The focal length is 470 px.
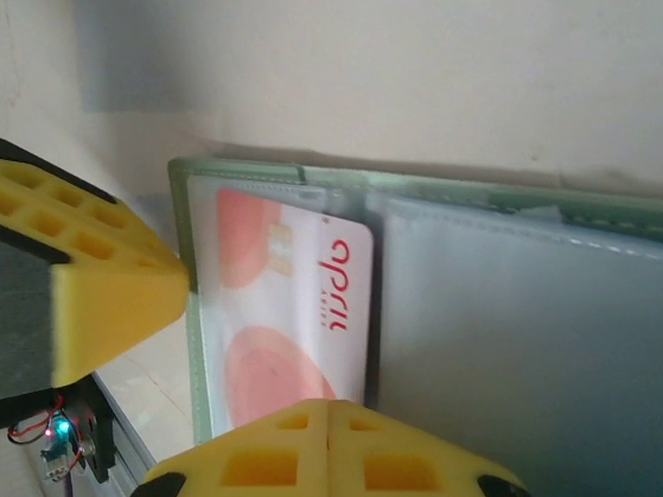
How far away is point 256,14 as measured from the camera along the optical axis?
0.110 metres

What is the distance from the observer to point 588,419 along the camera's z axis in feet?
0.232

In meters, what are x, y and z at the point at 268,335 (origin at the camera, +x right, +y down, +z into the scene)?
(-0.016, 0.022, 0.118)

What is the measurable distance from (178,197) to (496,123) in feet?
0.337

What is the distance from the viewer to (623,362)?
0.066 meters

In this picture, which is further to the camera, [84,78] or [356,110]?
[84,78]

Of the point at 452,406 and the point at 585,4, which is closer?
the point at 585,4

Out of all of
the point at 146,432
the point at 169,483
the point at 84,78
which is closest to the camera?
the point at 169,483

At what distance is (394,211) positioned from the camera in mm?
88

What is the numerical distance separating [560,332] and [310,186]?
0.057m

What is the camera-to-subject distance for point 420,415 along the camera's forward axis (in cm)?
9.3

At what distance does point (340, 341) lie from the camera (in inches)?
3.89

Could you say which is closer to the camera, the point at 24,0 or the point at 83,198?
the point at 83,198

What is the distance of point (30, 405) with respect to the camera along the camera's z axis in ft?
1.069

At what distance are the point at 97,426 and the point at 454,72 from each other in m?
0.303

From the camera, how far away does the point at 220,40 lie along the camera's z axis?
122mm

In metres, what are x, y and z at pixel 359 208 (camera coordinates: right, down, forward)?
(0.006, -0.008, 0.093)

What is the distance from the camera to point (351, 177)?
0.096m

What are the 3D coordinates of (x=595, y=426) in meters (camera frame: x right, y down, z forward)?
(0.040, 0.027, 0.070)

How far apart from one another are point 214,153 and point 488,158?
0.085 m

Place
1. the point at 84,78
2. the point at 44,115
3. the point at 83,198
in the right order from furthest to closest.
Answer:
the point at 44,115, the point at 84,78, the point at 83,198

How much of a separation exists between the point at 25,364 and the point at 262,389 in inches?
2.31

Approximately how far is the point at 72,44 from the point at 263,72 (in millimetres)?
144
